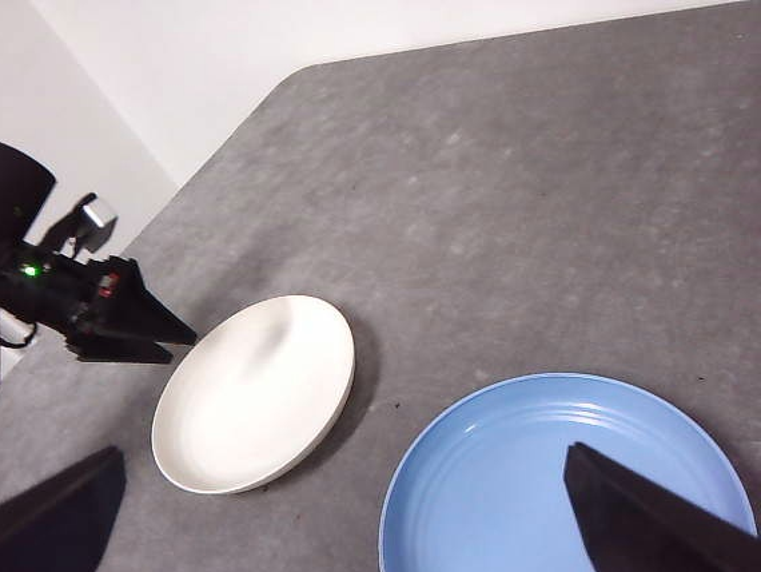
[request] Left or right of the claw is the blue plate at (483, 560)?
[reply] right
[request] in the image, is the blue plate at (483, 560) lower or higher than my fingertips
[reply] lower
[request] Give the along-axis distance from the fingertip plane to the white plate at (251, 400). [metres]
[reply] about 0.37 metres
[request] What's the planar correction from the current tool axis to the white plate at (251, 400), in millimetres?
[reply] left by 83 millimetres, down by 189 millimetres
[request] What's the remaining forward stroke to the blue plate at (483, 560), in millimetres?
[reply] about 176 millimetres
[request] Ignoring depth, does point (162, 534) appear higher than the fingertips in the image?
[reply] no
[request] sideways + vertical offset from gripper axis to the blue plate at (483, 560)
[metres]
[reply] right by 0.08 metres, down by 0.19 metres
